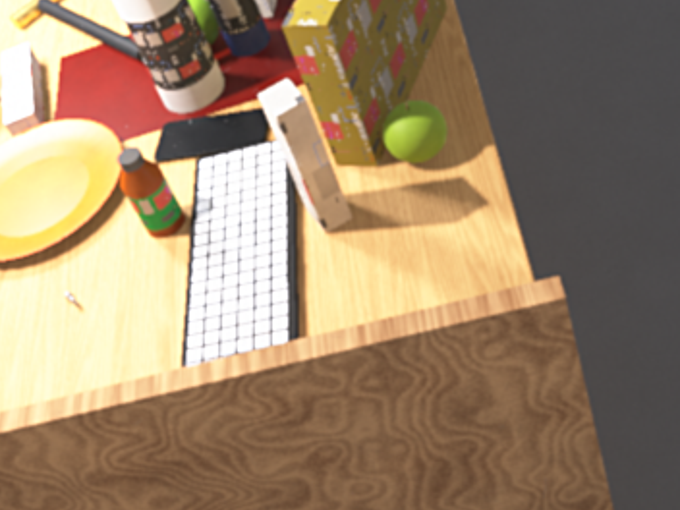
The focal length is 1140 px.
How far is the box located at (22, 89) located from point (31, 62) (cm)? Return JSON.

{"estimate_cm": 8}

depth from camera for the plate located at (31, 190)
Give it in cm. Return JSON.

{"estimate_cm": 150}

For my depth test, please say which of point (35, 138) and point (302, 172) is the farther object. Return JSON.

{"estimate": "point (35, 138)"}

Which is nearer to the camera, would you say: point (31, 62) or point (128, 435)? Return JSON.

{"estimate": "point (128, 435)"}

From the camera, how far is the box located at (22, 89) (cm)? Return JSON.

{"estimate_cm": 160}

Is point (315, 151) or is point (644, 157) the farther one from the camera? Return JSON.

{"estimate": "point (644, 157)"}

